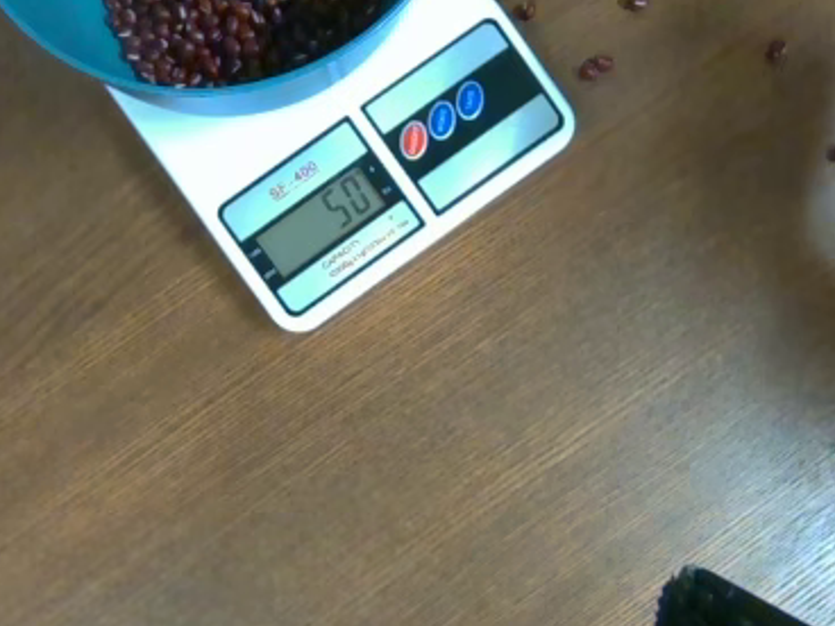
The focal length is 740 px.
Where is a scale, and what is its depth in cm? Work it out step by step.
Position in the image: (330, 182)
Edge pixels: (200, 219), (498, 7)
Apparent size = √((498 − 200)² + (219 − 7)²) = 366 px
True size ≈ 15.3 cm
Depth = focal length × true size / apparent size = 740 × 15.3 / 366 = 30.9 cm
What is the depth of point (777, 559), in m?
0.304
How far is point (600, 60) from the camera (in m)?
0.324
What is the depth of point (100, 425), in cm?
31.9
